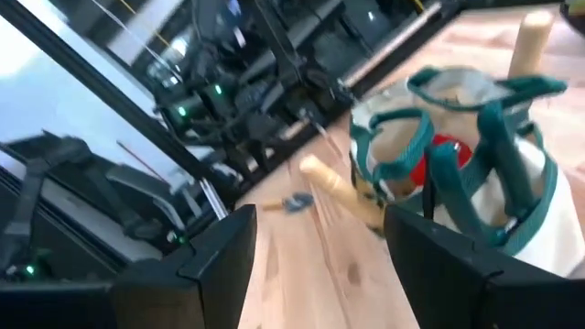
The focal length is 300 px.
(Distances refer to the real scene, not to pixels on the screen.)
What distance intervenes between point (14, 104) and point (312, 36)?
115.56 inches

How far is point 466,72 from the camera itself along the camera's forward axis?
0.833 feet

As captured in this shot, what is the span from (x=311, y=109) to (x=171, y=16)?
3.149 meters

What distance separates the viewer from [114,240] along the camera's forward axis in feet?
8.493

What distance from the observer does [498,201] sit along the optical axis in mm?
177

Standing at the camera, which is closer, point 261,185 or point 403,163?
point 403,163

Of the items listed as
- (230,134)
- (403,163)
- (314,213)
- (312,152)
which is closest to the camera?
(403,163)

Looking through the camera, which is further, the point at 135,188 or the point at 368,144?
the point at 135,188

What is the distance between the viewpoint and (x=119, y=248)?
8.410ft

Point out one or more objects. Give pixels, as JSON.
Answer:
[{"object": "red glove", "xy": [465, 153]}]

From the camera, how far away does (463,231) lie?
16.3 centimetres

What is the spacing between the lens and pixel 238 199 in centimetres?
81.2

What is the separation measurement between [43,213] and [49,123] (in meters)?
1.059

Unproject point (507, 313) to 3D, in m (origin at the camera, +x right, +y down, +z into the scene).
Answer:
(0.039, 0.027, 0.053)

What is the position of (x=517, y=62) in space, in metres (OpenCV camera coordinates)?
(0.160, -0.072, 0.206)

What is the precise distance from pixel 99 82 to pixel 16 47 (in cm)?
313.1

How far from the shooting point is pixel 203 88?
1.810 ft

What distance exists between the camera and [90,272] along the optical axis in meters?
2.365
